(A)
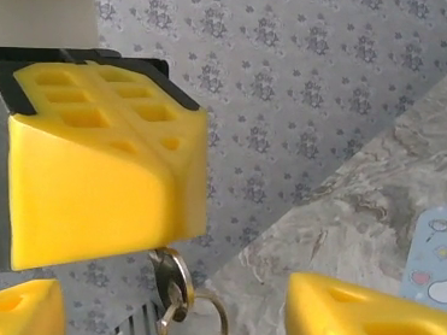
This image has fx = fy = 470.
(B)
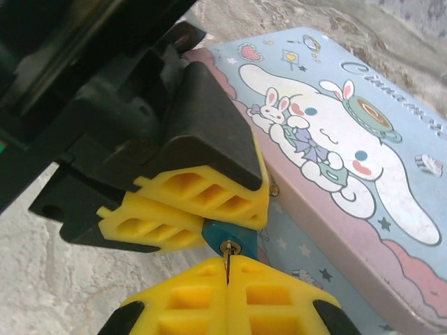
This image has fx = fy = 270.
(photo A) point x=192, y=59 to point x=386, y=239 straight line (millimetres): 374
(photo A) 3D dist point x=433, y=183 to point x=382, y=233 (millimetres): 87
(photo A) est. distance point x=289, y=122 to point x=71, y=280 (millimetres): 444
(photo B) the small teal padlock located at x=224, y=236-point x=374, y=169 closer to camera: small teal padlock located at x=224, y=236
